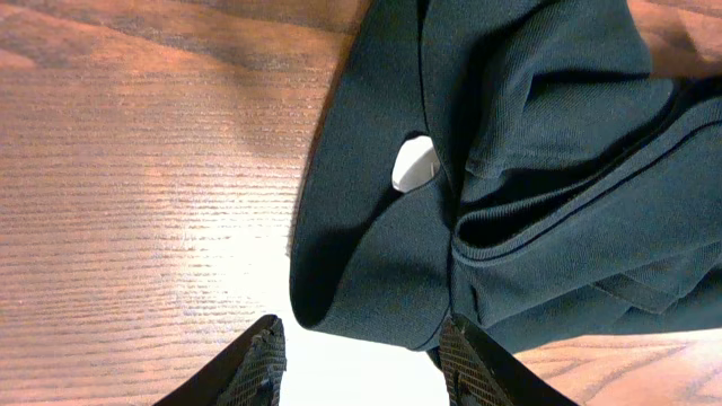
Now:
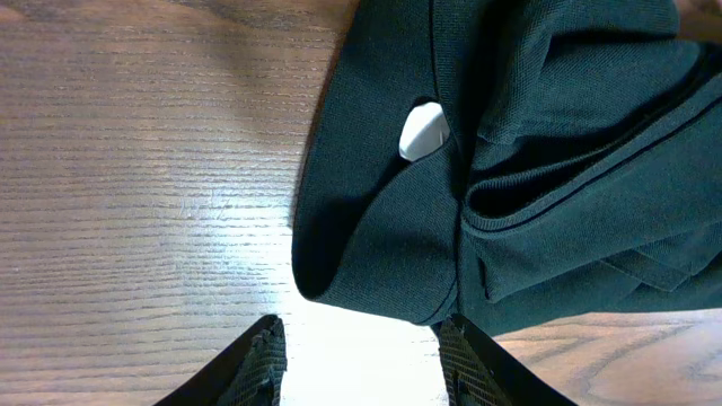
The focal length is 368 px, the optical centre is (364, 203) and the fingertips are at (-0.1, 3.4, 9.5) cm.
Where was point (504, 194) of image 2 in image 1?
[492, 225]
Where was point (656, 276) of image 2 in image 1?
[644, 299]
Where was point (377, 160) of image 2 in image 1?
[371, 192]
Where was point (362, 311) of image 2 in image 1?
[359, 339]
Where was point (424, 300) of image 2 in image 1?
[419, 327]
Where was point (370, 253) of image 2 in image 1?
[365, 281]
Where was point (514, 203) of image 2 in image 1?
[502, 234]
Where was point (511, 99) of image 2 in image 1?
[496, 136]
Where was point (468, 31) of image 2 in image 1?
[455, 70]
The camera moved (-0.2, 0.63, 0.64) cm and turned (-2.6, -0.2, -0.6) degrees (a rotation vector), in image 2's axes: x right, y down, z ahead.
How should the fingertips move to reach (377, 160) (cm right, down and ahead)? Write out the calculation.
Match in image 1: (371, 192)
Lens distortion: small
Without the rotation = (371, 192) rotated by (2.6, 0.2, 0.6) degrees = (373, 175)
Shift in y = 175 − 160 = 15 px
Pixels from centre = 175 − 203 = -28 px
Depth = (focal length × move down − pixels from centre × move ahead) ÷ shift = (368 × 0.63 − (-28) × 0.64) ÷ 15 = (231.84 − (-17.92)) ÷ 15 = 249.76 ÷ 15 = 16.7 cm
Right of the camera = (x − centre x) × depth ÷ focal length = (377 − 364) × 16.7 ÷ 368 = 0.6 cm
Down from the camera = (y − centre y) × depth ÷ focal length = (160 − 203) × 16.7 ÷ 368 = -2.0 cm
From the fingertips = (right, down, depth) − fingertips = (0.6, -2.0, 16.7) − (-0.1, 3.4, 9.5) = (0.7, -5.4, 7.2) cm
Between the fingers? no
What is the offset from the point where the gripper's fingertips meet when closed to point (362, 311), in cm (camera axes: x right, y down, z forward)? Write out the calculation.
Match in image 1: (359, 339)
Lens distortion: small
Without the rotation = (359, 339) rotated by (2.6, 0.2, 0.6) degrees = (359, 320)
Shift in y = 320 − 311 = 9 px, too small to triangulate
Depth by eye ≈ 17.2 cm
Right of the camera = (x − centre x) × depth ÷ focal length = (362 − 364) × 17.2 ÷ 368 = -0.1 cm
Down from the camera = (y − centre y) × depth ÷ focal length = (311 − 203) × 17.2 ÷ 368 = 5.0 cm
From the fingertips = (right, down, depth) − fingertips = (-0.1, 5.0, 17.2) − (-0.1, 3.4, 9.5) = (0.0, 1.6, 7.7) cm
Between the fingers? no
